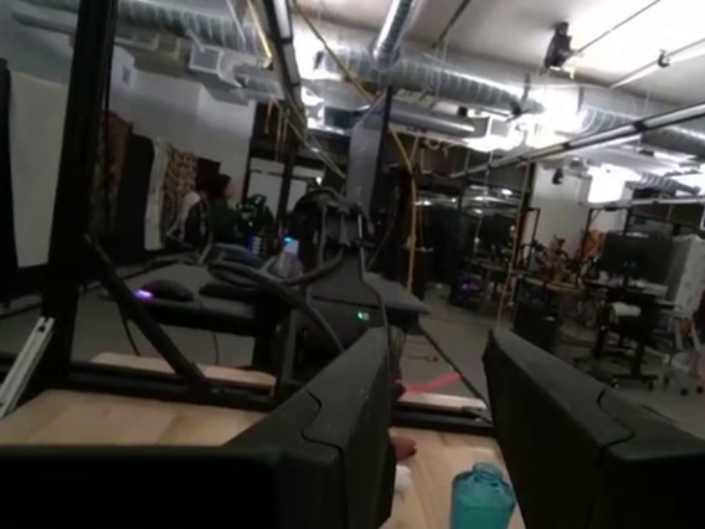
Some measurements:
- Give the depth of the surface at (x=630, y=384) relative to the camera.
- Its depth is about 412.4 centimetres.
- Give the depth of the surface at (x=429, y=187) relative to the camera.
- Its depth is about 586.4 centimetres.
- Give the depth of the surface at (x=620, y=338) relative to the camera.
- Its depth is about 461.4 centimetres.
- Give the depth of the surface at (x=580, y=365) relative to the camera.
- Its depth is about 436.3 centimetres.
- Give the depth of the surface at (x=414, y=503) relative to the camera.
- Its depth is about 58.7 centimetres.
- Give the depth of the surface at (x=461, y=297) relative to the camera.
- Its depth is about 572.8 centimetres.
